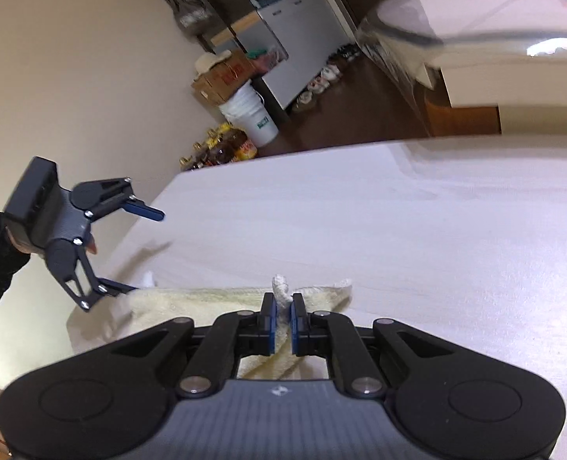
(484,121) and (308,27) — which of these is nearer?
(484,121)

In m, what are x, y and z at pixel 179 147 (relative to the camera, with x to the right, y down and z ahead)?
(-0.722, -0.576, 1.892)

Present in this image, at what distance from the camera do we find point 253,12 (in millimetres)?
1811

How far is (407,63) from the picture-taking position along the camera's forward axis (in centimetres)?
24.9

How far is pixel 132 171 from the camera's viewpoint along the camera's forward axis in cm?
168.5

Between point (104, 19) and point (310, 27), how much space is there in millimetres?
1774

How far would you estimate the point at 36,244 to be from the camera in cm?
24.0

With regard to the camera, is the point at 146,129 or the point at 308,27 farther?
the point at 308,27

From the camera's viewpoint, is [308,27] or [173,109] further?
[308,27]

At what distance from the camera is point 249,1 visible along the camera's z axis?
1765 millimetres

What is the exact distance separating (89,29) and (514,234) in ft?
7.413

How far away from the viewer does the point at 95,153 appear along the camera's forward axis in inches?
58.81

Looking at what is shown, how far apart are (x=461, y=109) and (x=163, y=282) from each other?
0.382 metres

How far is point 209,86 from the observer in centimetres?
172.7

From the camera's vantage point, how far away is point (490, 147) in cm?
20.0

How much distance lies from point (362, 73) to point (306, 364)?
2.491 m

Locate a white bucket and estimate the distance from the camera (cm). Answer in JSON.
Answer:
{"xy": [254, 115], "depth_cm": 194.9}

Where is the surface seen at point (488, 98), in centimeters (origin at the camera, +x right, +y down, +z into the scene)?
(18.3, -11.8, 19.3)

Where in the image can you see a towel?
[216, 300]
